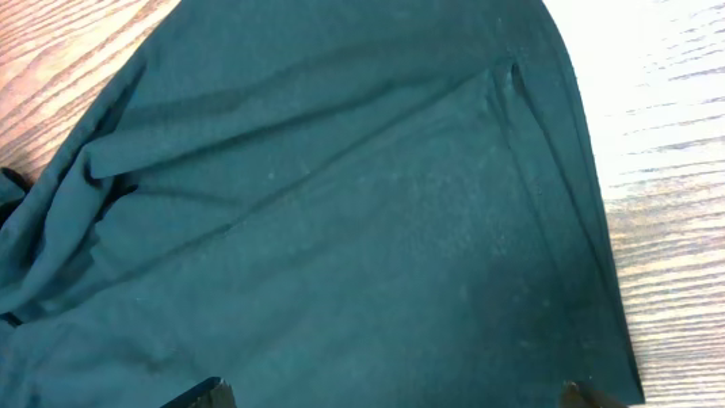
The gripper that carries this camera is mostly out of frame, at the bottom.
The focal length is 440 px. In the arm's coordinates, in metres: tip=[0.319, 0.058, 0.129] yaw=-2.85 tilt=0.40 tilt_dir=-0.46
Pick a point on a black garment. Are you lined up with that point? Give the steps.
Black garment: at (306, 224)
Spot straight below the gripper: (476, 270)
Error right in the picture ≈ -0.098 m
Error up in the picture ≈ 0.020 m
Picture right, in the arm's axes = (cos(yaw), sin(yaw)) = (cos(-2.85), sin(-2.85)) = (-0.958, -0.287)
Picture up, in the arm's axes = (-sin(yaw), cos(yaw)) = (0.287, -0.958)
Move = error right × picture right + error up × picture up = -0.098 × (-0.958, -0.287) + 0.020 × (0.287, -0.958) = (0.100, 0.009) m
Target = tip + move = (0.319, 0.058) + (0.100, 0.009) = (0.419, 0.067) m
Length of the move = √(0.100² + 0.009²) = 0.100 m
Lined up (within 0.02 m)? 0.100 ≥ 0.02, so no
